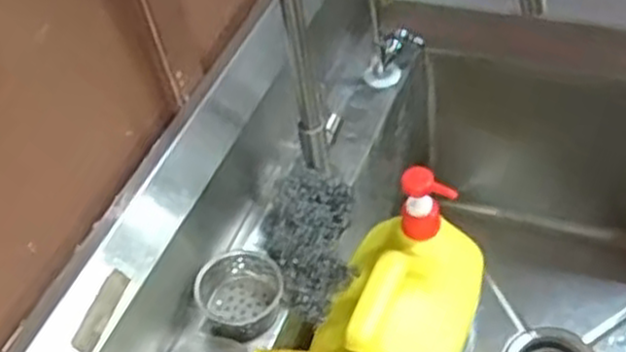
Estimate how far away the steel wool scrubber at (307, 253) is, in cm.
71.4
